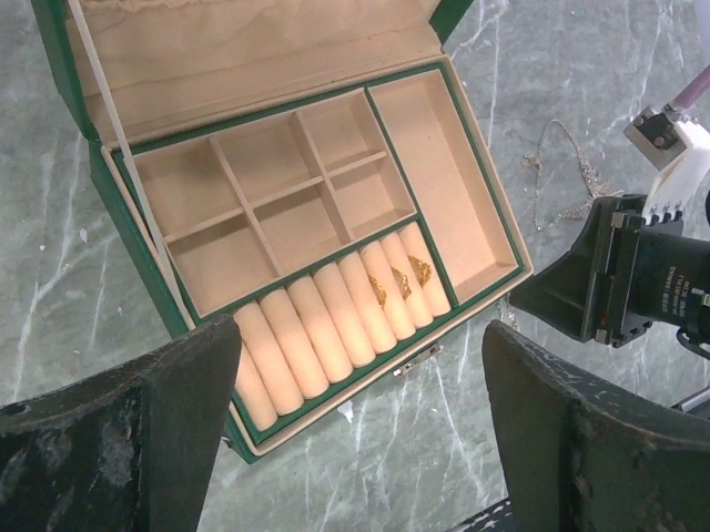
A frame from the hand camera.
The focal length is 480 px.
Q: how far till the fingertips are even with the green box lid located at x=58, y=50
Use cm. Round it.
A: about 9 cm
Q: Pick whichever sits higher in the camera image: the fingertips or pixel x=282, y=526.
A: the fingertips
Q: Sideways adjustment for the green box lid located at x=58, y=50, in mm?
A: 111 mm left
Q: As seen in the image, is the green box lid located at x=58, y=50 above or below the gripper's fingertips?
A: above
